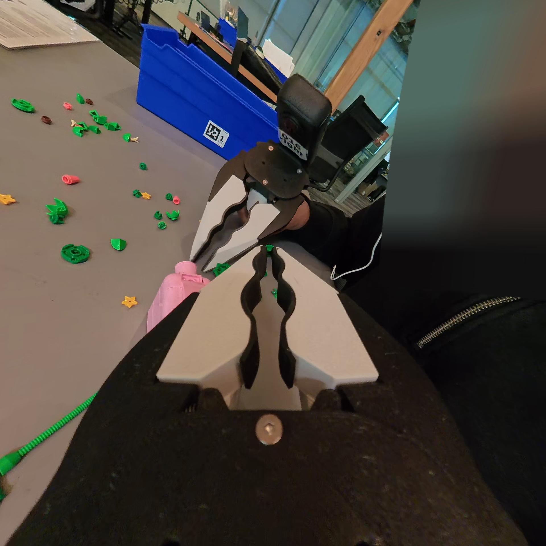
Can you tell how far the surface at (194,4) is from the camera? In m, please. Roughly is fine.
It's 4.25 m away.
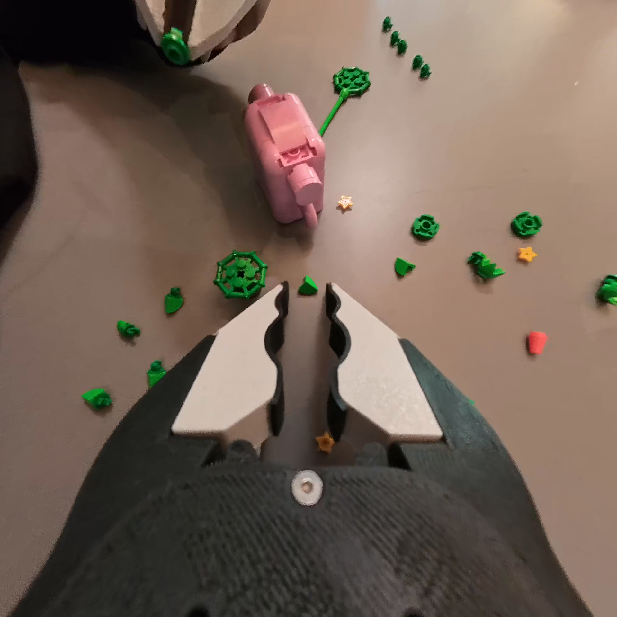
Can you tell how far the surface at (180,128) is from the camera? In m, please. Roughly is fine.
It's 0.20 m away.
